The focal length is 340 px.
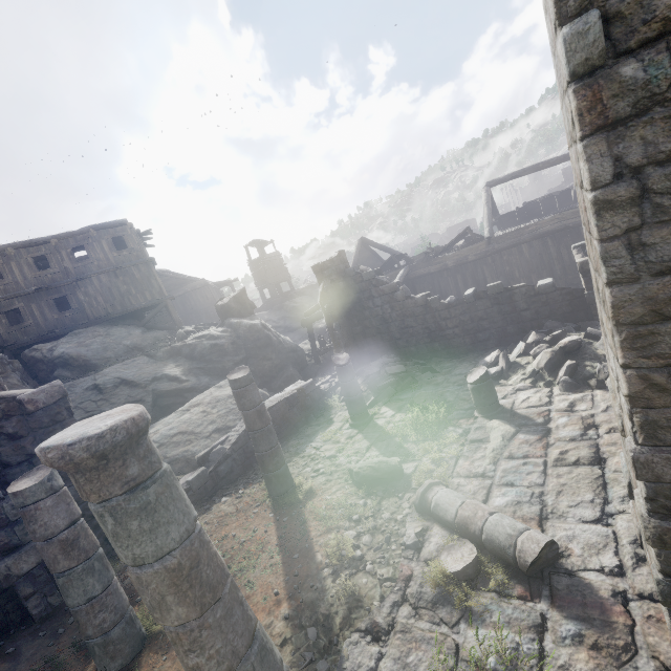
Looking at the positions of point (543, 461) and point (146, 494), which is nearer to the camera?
point (146, 494)

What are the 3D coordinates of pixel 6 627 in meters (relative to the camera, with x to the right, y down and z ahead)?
(-5.52, 4.91, 5.64)

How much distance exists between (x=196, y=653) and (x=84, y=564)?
3.38m

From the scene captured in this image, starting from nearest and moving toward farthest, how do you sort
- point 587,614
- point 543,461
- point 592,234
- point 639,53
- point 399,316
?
point 639,53, point 592,234, point 587,614, point 543,461, point 399,316

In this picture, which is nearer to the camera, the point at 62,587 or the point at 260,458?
the point at 62,587

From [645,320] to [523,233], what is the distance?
16.4 metres

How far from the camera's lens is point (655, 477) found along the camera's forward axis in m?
2.85

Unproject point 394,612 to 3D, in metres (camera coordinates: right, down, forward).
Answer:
(0.78, 3.67, 4.45)

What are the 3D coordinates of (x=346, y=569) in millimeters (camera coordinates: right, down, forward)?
(173, 3680, 5270)

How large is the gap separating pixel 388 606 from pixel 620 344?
435 centimetres

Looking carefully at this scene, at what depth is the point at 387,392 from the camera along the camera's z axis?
11.9 metres

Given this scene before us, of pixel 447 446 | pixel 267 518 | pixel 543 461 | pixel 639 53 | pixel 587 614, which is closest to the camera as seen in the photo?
pixel 639 53

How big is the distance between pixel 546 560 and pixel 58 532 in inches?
248

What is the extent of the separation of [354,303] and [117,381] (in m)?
11.7

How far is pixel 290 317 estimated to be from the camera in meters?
38.2

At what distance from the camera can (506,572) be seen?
4.45 metres

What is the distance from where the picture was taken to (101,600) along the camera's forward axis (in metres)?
4.55

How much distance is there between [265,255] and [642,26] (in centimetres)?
4572

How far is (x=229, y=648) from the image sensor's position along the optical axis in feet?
7.76

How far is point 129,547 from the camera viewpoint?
2135 mm

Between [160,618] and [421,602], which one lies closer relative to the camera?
[160,618]

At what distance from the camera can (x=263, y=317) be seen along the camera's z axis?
38.1m

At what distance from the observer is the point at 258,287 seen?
47188 mm
